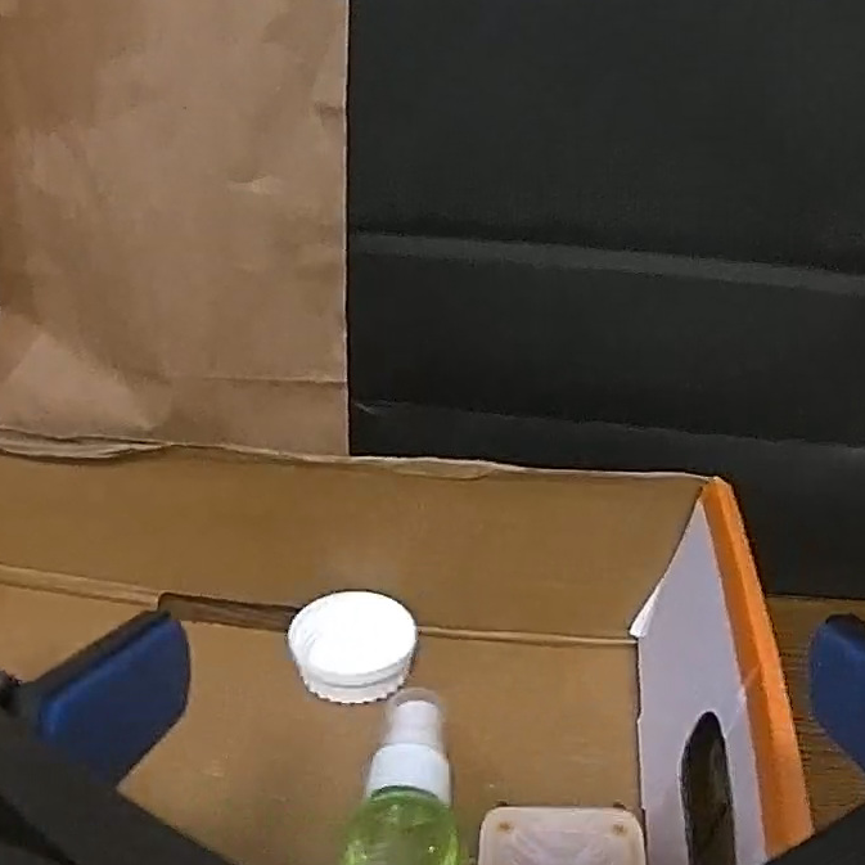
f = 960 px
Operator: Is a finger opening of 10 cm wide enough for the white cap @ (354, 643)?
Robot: Yes.
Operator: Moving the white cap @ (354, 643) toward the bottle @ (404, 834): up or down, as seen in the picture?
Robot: down
